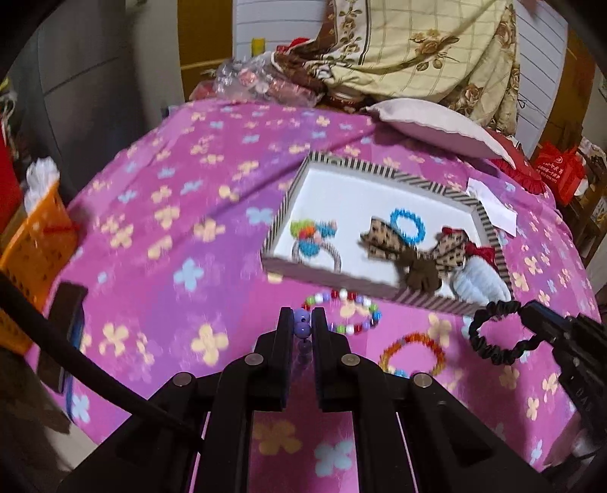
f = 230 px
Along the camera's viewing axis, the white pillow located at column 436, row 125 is 415 mm out.
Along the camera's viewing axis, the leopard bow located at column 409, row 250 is 258 mm out.
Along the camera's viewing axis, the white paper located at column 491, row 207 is 367 mm out.
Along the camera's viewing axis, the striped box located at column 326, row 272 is 230 mm out.
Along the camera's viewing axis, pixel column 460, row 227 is 337 mm out.
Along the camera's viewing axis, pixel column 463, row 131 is 411 mm out.
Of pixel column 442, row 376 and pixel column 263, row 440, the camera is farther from pixel column 442, row 376.
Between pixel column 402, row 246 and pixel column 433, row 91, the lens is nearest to pixel column 402, row 246.
